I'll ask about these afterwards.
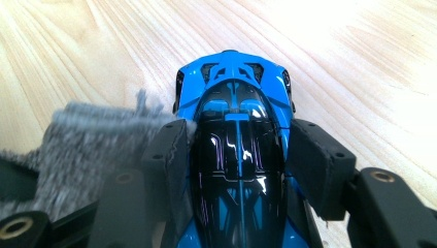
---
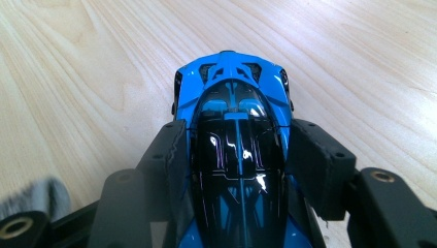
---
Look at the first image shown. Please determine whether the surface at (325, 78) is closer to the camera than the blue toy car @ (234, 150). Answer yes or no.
no

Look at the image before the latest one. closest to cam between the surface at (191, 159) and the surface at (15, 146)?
surface at (191, 159)

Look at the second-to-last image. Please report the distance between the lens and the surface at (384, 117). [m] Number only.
0.145

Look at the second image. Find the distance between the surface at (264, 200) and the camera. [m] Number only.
0.080

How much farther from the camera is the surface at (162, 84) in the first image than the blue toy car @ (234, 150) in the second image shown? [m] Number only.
0.073

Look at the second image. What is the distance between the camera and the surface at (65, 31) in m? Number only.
0.186

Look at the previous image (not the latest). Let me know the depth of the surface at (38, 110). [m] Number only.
0.149

